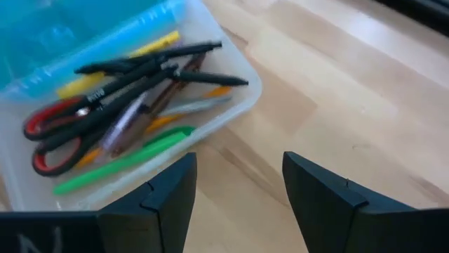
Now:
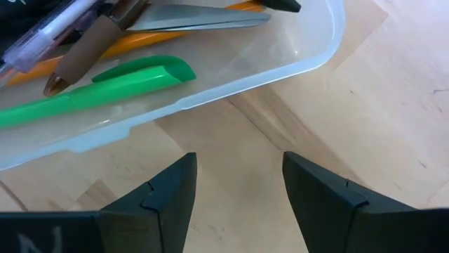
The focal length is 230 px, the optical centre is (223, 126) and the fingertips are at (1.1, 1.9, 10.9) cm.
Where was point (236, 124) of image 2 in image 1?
[231, 172]
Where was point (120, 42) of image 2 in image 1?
[154, 123]
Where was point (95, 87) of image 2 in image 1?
[144, 149]
